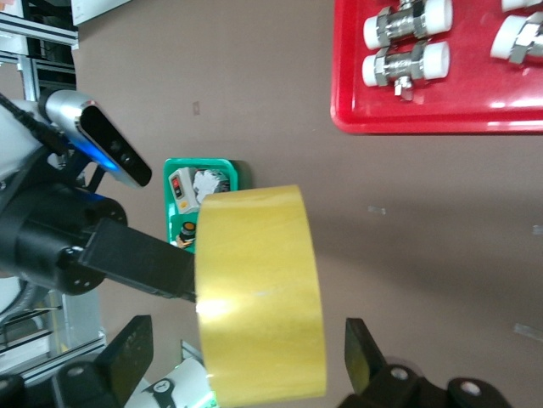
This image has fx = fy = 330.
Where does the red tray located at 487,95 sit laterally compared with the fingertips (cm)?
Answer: Looks like 27.4 cm right.
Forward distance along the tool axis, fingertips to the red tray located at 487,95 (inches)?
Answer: 9.9 in more.
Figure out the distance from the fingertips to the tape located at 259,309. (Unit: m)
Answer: Something like 0.036 m.
